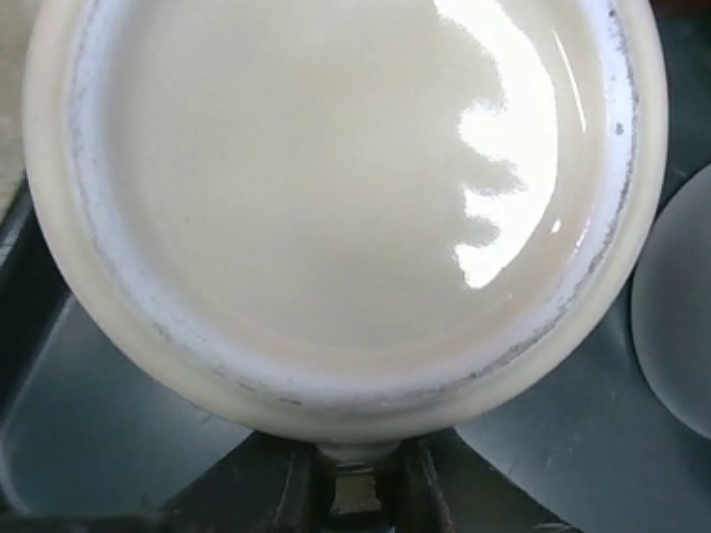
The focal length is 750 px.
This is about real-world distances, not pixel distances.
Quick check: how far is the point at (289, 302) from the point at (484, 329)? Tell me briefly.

Roughly 2.5 cm in a straight line.

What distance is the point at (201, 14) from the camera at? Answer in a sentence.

I'd say 8.9 cm.

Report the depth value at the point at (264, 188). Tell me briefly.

Roughly 9.2 cm.

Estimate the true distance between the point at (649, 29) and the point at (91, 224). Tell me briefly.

~7.2 cm

